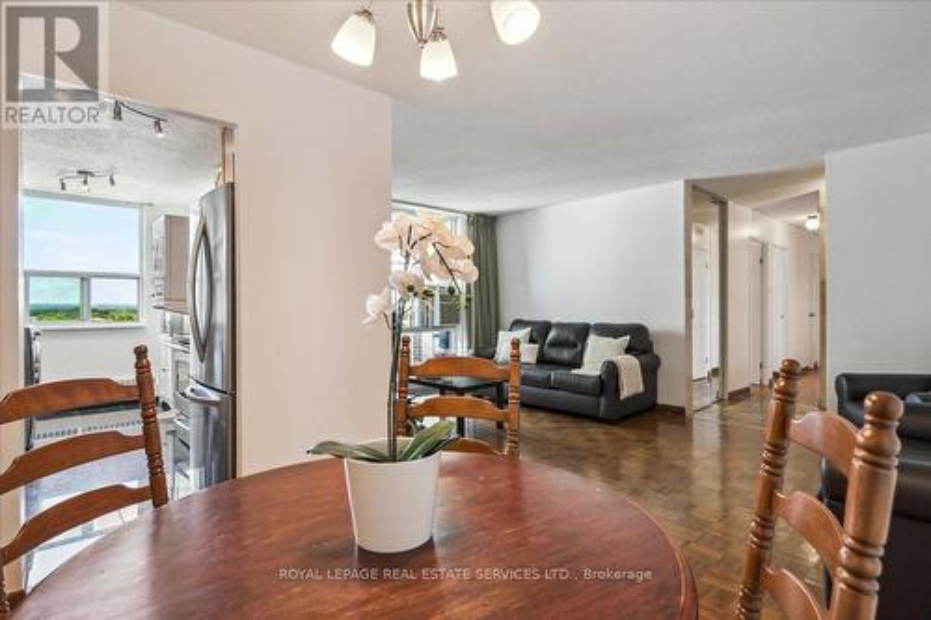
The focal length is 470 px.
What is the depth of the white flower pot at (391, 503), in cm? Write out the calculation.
Edge pixels: (393, 461), (393, 553)
Physical span ≈ 17.0 cm
Apparent span = 553 − 461 = 92 px
Distance = focal length × physical span ÷ apparent span = 470 × 17.0 ÷ 92 = 86.8 cm
